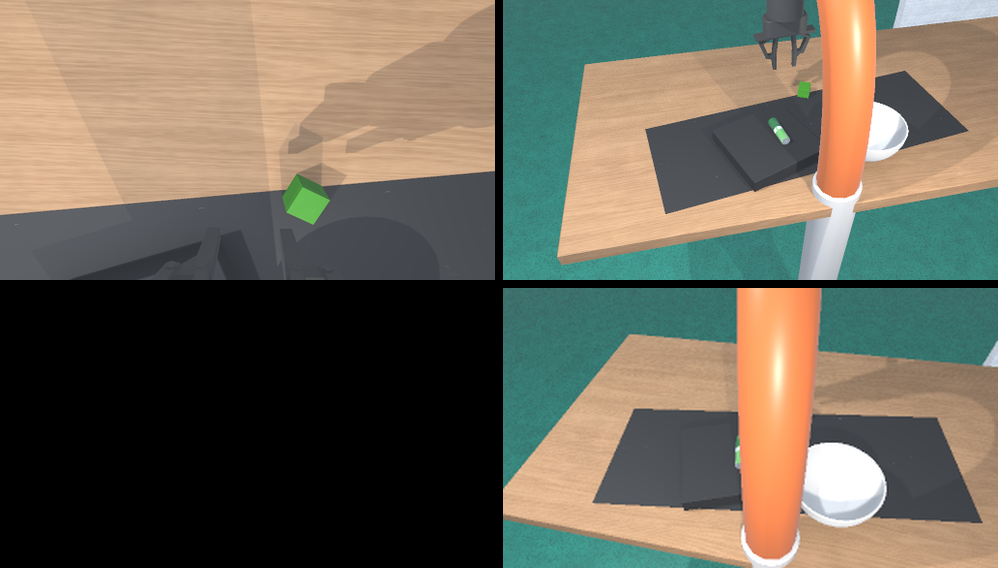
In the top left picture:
Comparing the spot at column 115, row 240 and the cube near column 304, row 199, the smaller distance from the camera belongs to the cube near column 304, row 199.
Between the spot at column 446, row 165 and the spot at column 20, row 45, the one closer to the camera is the spot at column 20, row 45.
The distance of the spot at column 115, row 240 from the cube near column 304, row 199 is about 18.2 centimeters.
From the lens, the spot at column 476, row 62 is about 21.9 centimeters away.
Measured from the camera, the spot at column 356, row 215 is 25.9 centimeters away.
The spot at column 295, row 180 lies at roughly 24.0 centimeters from the camera.
The camera sees the spot at column 480, row 35 at a depth of 21.3 centimeters.
The Euclidean distance from the spot at column 20, row 45 to the spot at column 476, row 62 measures 35.2 centimeters.
